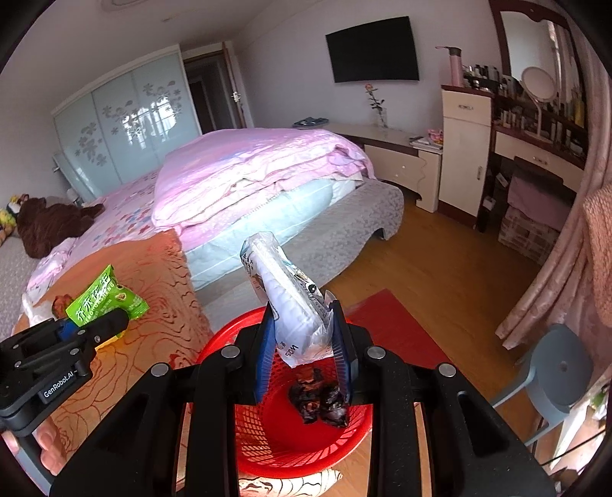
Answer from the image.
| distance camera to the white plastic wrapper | 4.4 in |
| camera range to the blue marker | can't see any blue marker |
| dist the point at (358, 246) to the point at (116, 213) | 56.0 in |
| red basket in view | yes |
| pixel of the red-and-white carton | red-and-white carton not visible |
